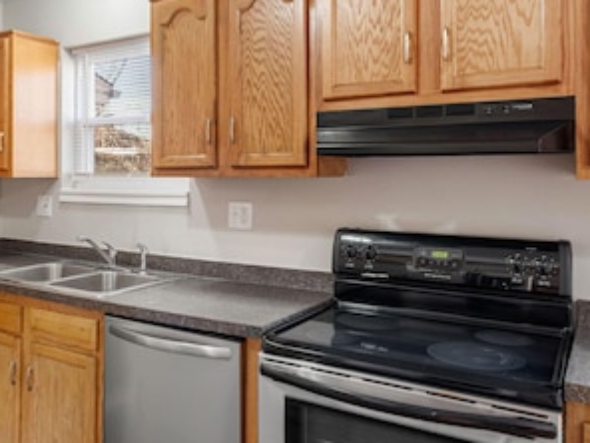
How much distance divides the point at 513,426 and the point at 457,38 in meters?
1.16

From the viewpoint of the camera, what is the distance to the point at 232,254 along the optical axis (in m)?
2.77

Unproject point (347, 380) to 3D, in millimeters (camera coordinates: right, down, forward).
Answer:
(139, 450, 1743)

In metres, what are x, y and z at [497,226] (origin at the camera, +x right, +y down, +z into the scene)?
(0.72, 0.01, 2.23)

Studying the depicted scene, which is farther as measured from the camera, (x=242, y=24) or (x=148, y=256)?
(x=148, y=256)

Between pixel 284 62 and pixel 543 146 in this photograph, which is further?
pixel 284 62

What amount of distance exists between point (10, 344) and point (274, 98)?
161 cm

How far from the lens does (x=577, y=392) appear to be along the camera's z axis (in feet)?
5.02

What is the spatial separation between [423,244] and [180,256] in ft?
4.13

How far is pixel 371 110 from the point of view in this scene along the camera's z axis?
2057 mm

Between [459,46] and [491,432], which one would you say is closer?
[491,432]

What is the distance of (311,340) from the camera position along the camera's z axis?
188 centimetres

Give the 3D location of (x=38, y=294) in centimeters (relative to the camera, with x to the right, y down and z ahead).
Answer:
(-111, 31, 240)

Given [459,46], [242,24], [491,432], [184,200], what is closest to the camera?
[491,432]

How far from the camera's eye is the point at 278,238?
266 cm

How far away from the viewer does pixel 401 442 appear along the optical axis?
1.70 meters

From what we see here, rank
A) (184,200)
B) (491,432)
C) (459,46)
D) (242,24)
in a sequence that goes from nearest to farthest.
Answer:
(491,432)
(459,46)
(242,24)
(184,200)

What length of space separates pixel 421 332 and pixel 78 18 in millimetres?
2554

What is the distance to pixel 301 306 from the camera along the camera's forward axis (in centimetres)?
227

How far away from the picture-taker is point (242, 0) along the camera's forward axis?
7.49ft

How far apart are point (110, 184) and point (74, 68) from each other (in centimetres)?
77

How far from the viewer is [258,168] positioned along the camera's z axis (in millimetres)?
2326

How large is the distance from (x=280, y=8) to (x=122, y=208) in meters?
1.47
